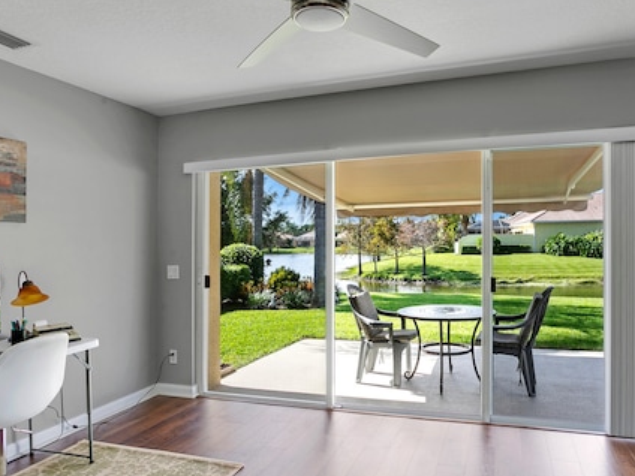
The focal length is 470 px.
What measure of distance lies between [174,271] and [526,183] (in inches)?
126

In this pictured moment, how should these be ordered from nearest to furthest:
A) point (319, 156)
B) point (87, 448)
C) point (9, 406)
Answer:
1. point (9, 406)
2. point (87, 448)
3. point (319, 156)

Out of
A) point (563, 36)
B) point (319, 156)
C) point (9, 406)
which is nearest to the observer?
point (9, 406)

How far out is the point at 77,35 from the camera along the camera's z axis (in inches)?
119

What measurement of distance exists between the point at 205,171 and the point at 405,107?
6.28ft

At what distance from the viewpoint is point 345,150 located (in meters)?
3.89

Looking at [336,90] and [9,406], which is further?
[336,90]

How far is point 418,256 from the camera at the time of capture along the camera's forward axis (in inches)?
166

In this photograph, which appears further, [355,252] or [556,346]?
[355,252]

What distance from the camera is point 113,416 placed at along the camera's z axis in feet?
13.2

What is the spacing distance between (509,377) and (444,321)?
0.72 metres

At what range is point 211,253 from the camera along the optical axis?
4.56 meters

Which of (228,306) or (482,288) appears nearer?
(482,288)

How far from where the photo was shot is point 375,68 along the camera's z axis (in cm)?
341

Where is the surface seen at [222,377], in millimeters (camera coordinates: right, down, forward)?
(-888, 1341, 4586)

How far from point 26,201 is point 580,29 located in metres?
3.80

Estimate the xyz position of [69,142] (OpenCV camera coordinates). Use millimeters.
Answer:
(-1874, -720, 3873)

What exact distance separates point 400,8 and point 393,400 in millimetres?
2986

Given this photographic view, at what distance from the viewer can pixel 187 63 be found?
3439 mm

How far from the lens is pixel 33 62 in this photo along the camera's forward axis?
3.46 metres

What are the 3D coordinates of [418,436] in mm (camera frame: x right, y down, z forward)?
(721, 1406, 3244)

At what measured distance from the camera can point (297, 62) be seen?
335 cm

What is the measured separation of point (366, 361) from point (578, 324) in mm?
1891
